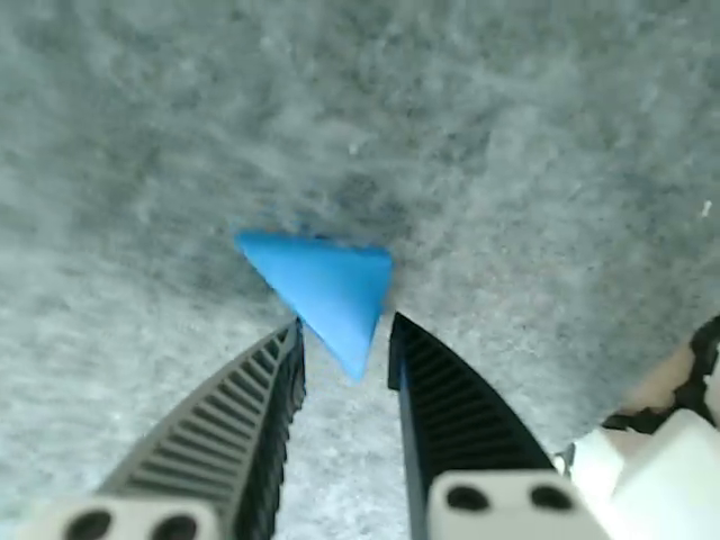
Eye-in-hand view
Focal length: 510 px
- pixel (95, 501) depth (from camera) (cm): 7.2
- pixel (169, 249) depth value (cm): 11.4
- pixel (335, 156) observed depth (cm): 11.0
